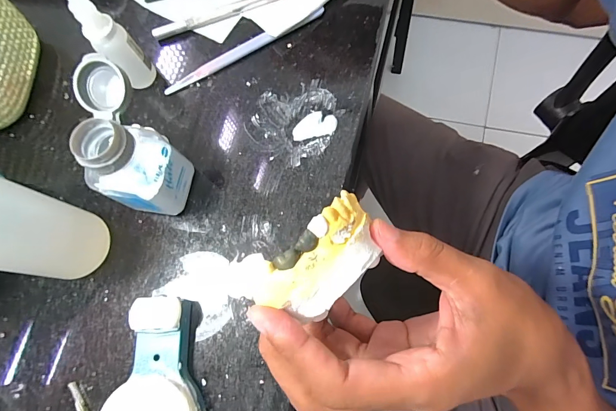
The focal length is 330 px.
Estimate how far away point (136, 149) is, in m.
0.189
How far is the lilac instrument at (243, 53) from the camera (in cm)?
26.1
